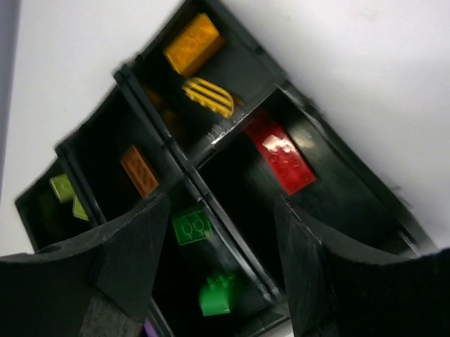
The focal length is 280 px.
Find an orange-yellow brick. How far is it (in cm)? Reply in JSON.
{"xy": [199, 42], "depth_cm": 32.1}
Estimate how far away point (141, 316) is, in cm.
10.9
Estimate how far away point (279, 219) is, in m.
0.134
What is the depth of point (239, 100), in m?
0.301
